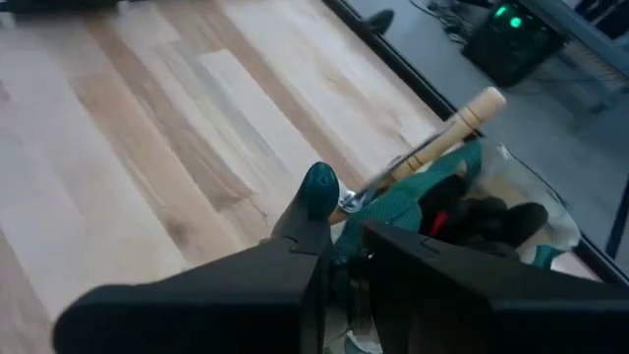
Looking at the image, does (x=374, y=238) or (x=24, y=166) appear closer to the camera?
(x=374, y=238)

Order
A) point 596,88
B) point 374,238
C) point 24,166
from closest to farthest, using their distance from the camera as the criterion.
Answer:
point 374,238, point 24,166, point 596,88

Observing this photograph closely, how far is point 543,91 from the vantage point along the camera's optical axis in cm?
281.7

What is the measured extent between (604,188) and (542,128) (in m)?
0.62

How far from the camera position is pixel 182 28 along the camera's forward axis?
38.7cm

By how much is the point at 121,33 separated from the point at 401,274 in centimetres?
40.7

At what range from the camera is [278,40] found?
43.9cm

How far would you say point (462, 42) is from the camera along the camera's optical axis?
2826 mm

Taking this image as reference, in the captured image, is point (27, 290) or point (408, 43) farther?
point (408, 43)

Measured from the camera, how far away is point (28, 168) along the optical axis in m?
0.25

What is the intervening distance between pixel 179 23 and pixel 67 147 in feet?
0.69

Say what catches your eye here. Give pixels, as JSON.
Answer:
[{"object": "dark green strap", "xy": [394, 201]}]

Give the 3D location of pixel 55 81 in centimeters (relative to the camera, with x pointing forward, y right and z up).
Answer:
(29.4, -24.2, 9.1)

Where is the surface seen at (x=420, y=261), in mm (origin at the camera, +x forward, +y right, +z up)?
(62, 20, -16)

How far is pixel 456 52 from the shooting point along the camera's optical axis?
270.6cm

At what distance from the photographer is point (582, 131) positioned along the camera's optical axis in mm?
2685

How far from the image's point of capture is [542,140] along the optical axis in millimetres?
2407

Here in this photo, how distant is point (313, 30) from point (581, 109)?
3464mm
